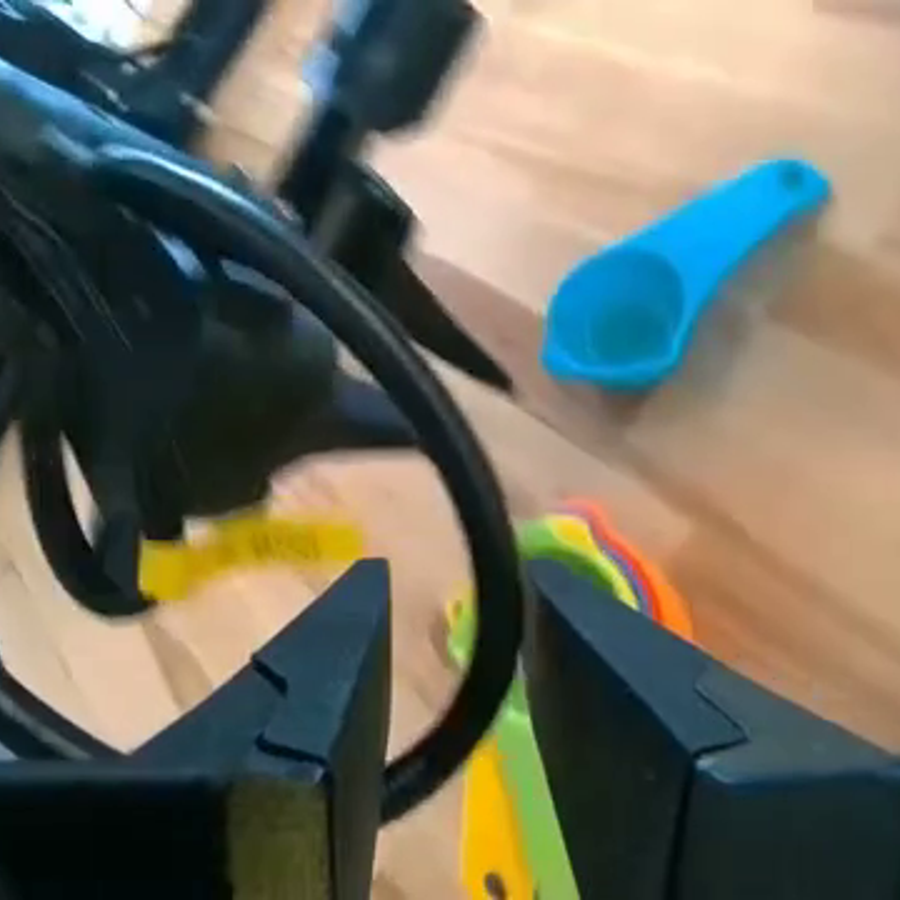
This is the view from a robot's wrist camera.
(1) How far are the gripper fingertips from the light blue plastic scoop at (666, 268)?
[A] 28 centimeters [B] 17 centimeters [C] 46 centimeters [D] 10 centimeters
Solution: [A] 28 centimeters
